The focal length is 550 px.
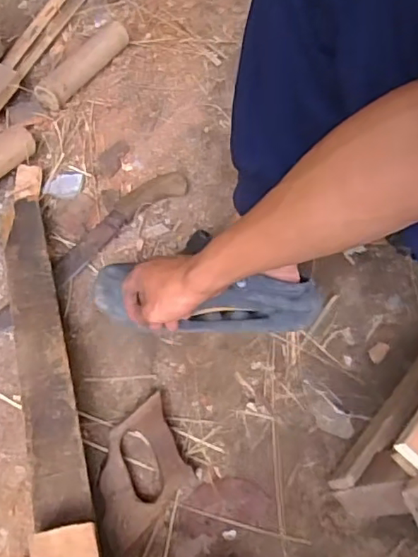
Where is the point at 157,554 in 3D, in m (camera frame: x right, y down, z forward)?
(-0.061, 0.284, 0.644)

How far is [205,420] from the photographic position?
70.8cm

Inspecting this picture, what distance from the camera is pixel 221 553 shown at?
668 millimetres

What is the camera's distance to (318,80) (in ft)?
1.441

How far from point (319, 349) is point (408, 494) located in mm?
238

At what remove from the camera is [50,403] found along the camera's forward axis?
1.973 ft

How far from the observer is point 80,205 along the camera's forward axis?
774mm

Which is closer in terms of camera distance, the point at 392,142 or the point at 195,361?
the point at 392,142

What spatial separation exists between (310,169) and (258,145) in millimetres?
155

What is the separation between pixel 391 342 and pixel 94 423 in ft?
1.352

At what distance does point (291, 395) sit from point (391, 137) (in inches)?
17.99

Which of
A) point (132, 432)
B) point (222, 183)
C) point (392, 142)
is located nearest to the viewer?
point (392, 142)

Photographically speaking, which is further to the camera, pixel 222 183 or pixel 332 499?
pixel 222 183

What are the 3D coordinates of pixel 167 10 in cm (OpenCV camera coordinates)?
(-7.2, -49.1, 93.2)

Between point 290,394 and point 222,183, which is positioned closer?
point 290,394

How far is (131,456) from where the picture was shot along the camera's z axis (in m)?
0.673

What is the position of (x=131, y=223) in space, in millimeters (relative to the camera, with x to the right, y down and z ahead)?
(-114, -82, 789)

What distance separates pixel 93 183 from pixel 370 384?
45.6 cm

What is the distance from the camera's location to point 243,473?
0.705 meters

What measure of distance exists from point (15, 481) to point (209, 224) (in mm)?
411

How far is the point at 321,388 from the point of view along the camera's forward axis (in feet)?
2.506

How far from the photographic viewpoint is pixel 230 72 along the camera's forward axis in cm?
91.9

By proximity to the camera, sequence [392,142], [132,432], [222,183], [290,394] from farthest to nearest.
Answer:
1. [222,183]
2. [290,394]
3. [132,432]
4. [392,142]
